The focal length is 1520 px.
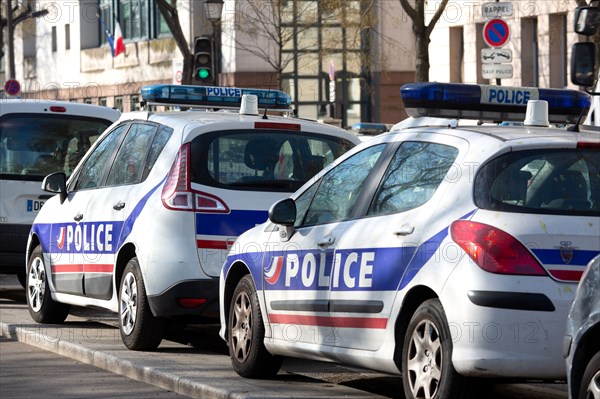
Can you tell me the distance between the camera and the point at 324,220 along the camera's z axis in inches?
345

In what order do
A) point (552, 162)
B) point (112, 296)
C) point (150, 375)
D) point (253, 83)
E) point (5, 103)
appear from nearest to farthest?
point (552, 162), point (150, 375), point (112, 296), point (5, 103), point (253, 83)

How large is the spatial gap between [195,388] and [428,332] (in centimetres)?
190

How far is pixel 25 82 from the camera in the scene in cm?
7238

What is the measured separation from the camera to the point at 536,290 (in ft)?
23.0

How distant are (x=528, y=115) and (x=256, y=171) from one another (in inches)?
105

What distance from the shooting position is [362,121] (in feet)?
183

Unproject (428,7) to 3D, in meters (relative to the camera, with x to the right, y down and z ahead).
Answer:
(3.34, -4.99, 39.44)

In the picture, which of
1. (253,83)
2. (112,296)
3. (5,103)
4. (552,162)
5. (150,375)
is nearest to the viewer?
(552,162)

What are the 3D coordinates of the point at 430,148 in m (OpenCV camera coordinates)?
(0.69, -0.27, 7.98)

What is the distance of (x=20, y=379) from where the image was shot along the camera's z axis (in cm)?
977

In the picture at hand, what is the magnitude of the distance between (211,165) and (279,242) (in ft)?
4.95

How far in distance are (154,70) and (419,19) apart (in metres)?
31.0

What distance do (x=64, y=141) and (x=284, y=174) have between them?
4.90 m

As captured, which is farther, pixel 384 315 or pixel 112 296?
pixel 112 296

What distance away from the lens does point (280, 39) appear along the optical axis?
4584cm

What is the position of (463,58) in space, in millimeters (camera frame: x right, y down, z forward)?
(4494, -3875, 41688)

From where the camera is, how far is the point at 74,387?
9.37 m

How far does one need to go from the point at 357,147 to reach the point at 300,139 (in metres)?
2.10

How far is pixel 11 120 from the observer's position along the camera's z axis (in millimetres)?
14828

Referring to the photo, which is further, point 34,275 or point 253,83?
point 253,83

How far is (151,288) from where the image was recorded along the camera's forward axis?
1040 centimetres

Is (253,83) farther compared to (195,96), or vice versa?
(253,83)
